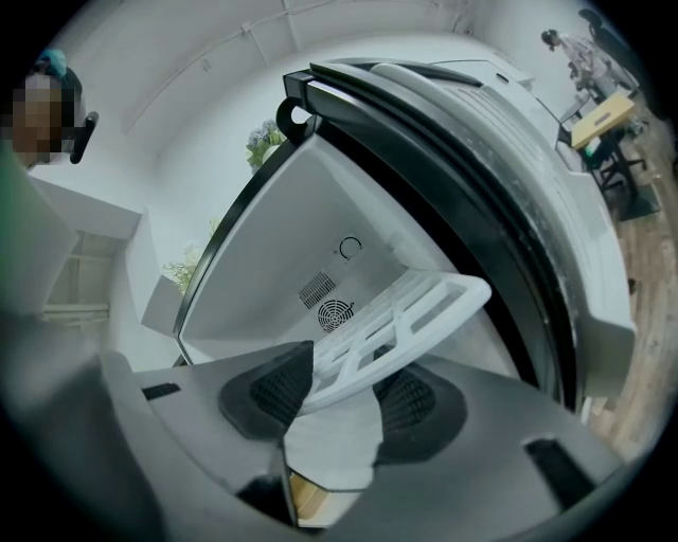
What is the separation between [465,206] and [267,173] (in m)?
0.15

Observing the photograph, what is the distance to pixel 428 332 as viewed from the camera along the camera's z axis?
6.4cm

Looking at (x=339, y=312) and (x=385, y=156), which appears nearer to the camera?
(x=385, y=156)

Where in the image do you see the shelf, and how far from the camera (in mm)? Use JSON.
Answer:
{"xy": [418, 310], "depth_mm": 96}

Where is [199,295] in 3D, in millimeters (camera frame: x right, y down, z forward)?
(-179, 36, 166)

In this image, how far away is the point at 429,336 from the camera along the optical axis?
0.06 metres

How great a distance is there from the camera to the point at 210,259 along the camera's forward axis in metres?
0.15

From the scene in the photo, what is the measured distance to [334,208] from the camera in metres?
0.21

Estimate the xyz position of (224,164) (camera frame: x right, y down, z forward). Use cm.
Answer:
(-60.7, -54.9, 64.8)

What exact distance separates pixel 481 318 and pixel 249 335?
0.40m

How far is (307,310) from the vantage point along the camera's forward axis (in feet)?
1.15

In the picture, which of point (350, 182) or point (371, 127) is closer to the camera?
point (371, 127)

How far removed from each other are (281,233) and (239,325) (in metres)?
0.26

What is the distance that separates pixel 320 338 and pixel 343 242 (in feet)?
0.71

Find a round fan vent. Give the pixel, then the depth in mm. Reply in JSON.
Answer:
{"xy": [335, 314], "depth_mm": 321}

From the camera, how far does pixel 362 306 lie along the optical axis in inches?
12.40

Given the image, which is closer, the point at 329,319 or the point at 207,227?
the point at 329,319

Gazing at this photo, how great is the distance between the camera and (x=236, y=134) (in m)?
0.64

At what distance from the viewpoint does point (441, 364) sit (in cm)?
6.8
